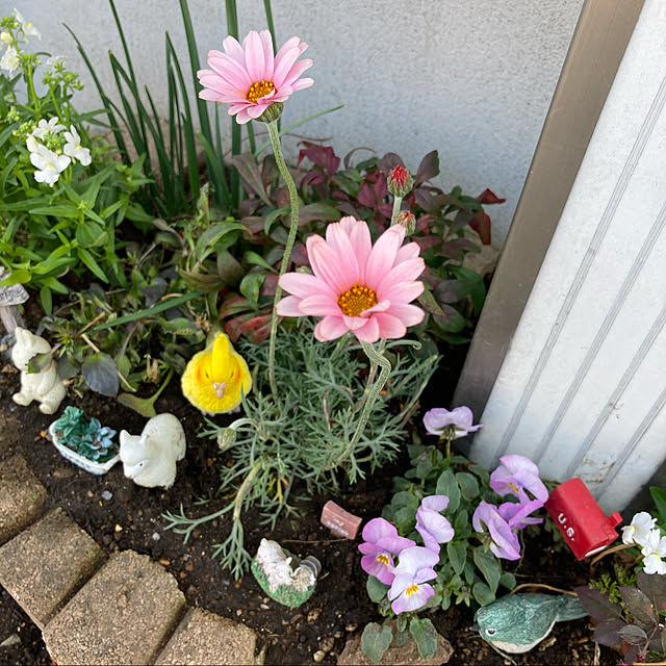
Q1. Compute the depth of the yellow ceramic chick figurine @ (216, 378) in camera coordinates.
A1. Around 59.5 cm.

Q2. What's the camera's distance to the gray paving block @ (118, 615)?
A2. Looks like 58.7 cm.

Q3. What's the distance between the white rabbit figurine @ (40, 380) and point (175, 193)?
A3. About 17.9 cm.

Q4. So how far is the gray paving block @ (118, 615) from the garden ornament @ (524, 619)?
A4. Around 24.1 cm, point to point.

